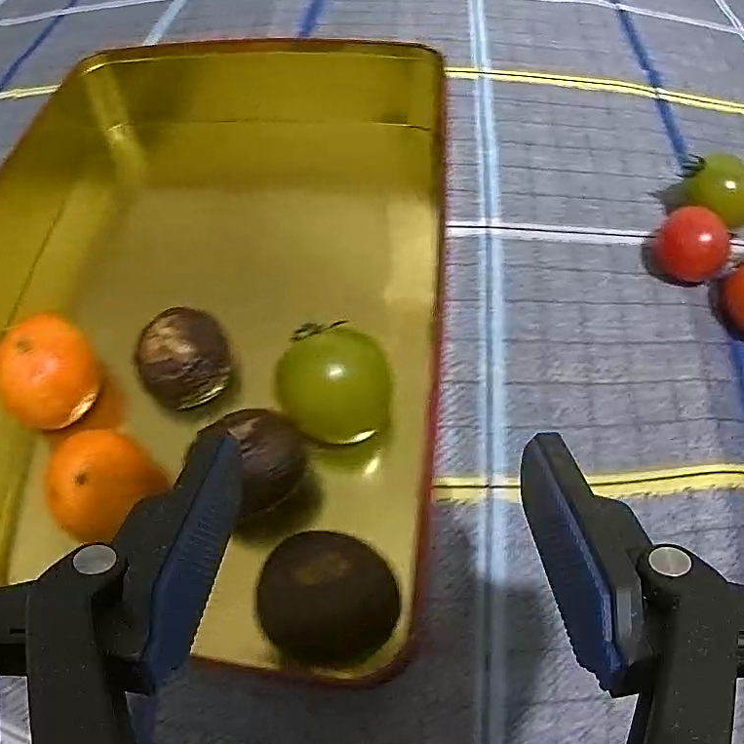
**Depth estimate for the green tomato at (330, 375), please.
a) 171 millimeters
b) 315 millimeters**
a)

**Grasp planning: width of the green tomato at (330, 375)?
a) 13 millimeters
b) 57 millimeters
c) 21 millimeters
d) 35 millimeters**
d)

